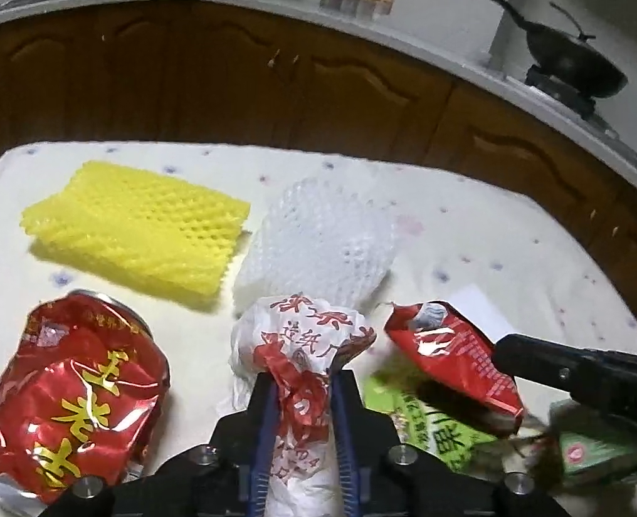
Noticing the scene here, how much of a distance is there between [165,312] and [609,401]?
8.49 inches

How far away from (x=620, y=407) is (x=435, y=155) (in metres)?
0.854

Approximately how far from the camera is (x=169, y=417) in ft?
0.519

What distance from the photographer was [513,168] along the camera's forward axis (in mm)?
780

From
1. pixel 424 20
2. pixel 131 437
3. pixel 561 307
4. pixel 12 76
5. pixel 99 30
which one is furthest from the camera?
pixel 424 20

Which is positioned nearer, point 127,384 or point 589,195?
point 127,384

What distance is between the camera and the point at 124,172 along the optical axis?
25.1 cm

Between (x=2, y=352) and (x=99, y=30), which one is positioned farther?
(x=99, y=30)

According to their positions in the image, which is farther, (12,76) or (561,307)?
(12,76)

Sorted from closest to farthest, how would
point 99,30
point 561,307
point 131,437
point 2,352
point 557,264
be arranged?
1. point 131,437
2. point 2,352
3. point 561,307
4. point 557,264
5. point 99,30

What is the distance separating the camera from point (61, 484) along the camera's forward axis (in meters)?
0.093

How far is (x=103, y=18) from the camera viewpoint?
84.1cm

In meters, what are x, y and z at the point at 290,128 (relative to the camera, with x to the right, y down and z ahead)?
(-0.076, -0.369, 1.048)

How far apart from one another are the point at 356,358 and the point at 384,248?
7.3 cm

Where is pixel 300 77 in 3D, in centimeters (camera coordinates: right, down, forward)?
(-4.4, -49.6, 97.5)

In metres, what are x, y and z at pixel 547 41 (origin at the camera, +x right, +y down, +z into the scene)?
(0.591, -0.566, 0.749)

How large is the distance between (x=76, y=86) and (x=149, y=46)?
27.7cm

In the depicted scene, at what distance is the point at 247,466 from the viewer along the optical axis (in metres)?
0.075

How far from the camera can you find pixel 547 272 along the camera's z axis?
0.349 m

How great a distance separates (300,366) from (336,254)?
11.0 centimetres

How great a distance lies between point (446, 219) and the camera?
0.370 metres

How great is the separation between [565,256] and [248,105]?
972mm

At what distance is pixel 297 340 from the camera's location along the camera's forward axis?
0.409 ft
